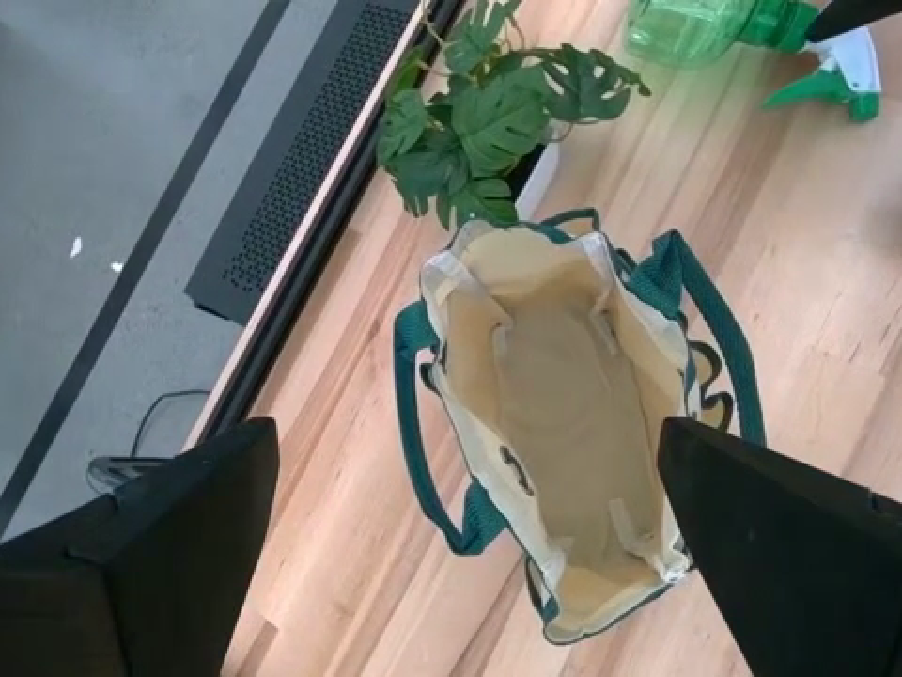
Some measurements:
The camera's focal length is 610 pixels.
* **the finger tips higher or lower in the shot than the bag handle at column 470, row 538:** higher
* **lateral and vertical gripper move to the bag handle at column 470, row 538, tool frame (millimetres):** right: 15 / down: 133
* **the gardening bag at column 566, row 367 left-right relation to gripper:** right
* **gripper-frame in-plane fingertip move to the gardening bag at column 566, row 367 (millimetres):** right: 92 / down: 106
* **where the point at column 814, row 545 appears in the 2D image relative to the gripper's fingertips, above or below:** below
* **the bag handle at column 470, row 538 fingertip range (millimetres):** 199
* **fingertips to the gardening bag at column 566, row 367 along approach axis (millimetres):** 299
